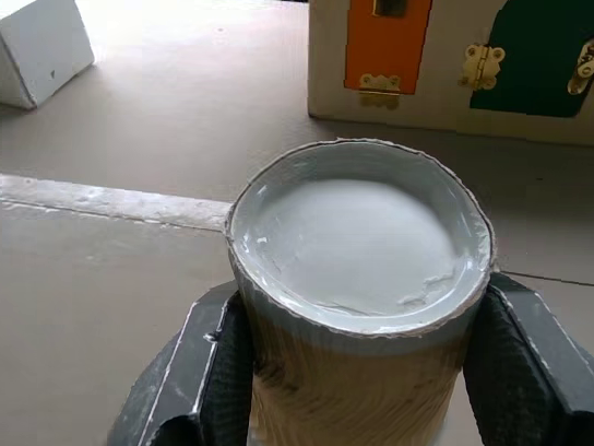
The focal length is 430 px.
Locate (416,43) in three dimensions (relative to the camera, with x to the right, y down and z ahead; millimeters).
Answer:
(73, -110, 263)

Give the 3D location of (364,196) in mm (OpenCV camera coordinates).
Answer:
(14, -6, 92)

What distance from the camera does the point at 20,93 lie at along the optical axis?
11.80 inches

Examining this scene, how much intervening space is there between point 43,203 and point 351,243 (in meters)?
0.21

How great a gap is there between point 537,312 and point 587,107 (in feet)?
0.83

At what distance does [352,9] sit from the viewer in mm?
260

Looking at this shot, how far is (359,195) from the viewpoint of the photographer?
9.2cm

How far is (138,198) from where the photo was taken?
23.6 centimetres

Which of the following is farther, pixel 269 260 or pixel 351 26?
pixel 351 26

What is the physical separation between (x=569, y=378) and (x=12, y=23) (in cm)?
34.9

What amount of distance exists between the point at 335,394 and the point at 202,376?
0.03 m

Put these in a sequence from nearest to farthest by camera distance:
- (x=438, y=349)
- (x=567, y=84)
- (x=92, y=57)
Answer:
(x=438, y=349)
(x=567, y=84)
(x=92, y=57)

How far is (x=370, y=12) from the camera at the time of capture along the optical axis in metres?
0.26

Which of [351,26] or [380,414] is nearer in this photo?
[380,414]

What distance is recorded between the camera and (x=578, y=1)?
22.9cm

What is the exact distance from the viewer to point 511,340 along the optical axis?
67 millimetres

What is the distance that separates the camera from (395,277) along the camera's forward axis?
0.08 m

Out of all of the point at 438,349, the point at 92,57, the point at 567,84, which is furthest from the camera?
the point at 92,57

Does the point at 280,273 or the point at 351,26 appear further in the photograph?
the point at 351,26

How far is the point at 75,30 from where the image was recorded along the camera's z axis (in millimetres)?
334

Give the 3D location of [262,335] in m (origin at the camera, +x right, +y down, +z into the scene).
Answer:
(-0.006, 0.021, 0.080)

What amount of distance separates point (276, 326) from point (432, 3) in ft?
0.79
